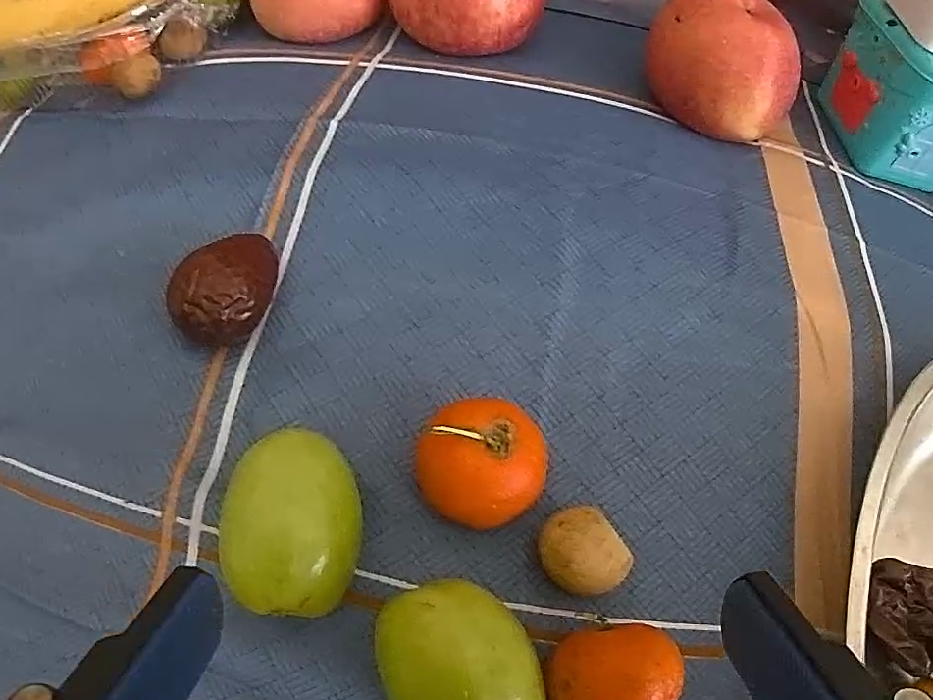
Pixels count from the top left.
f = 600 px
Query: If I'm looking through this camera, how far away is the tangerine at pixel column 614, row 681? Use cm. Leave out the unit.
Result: 12.9
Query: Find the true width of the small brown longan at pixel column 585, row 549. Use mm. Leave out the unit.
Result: 22
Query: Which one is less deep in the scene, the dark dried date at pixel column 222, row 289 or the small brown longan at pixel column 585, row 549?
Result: small brown longan
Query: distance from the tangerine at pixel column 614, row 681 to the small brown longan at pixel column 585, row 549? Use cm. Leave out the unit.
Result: 3.5
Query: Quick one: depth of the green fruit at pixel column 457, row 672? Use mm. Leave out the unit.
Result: 126
